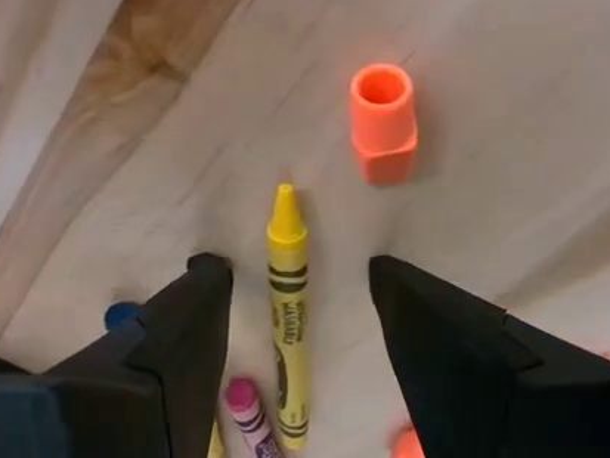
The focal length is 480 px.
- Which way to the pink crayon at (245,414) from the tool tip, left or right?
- left
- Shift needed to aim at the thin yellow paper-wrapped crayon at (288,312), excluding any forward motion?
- left by 0.6cm, then down by 0.1cm
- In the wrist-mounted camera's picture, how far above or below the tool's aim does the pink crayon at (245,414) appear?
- down by 3.9cm
